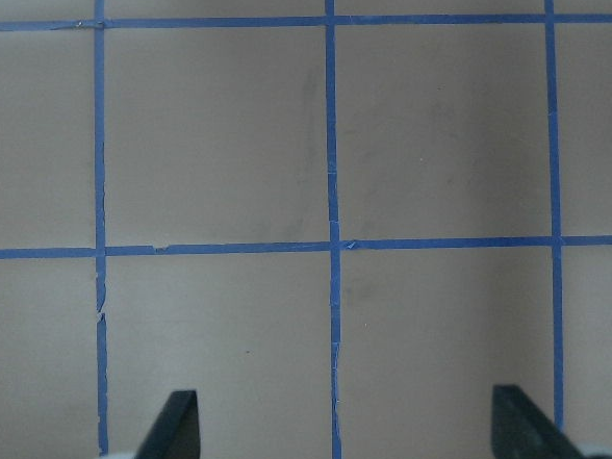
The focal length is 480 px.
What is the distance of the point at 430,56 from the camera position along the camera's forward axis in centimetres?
50.8

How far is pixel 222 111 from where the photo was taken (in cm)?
50.2

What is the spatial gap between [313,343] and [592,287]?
30.2cm

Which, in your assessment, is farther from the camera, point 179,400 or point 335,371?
point 335,371

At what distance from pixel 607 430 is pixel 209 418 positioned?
1.385ft

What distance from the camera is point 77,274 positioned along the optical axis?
1.637 ft

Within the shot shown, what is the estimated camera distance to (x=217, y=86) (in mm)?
502

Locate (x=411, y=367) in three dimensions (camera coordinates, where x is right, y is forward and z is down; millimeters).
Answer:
(111, 510, 146)

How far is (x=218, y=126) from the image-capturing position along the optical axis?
50.2cm

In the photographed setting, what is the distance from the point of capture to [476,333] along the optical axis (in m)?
0.511

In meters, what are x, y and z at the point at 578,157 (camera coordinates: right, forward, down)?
(0.289, 0.512, -0.076)

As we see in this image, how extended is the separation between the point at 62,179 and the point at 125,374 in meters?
0.212

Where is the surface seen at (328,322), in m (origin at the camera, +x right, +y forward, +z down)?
(0.023, 0.507, 0.097)

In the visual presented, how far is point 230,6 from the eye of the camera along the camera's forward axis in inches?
19.77

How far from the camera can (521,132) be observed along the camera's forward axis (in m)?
0.510

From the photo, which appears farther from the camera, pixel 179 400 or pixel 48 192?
pixel 48 192

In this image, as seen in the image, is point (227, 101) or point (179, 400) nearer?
point (179, 400)

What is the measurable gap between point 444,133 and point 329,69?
0.456ft

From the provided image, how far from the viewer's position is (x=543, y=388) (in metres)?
0.513

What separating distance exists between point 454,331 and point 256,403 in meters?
0.221

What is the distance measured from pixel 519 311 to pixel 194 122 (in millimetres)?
396
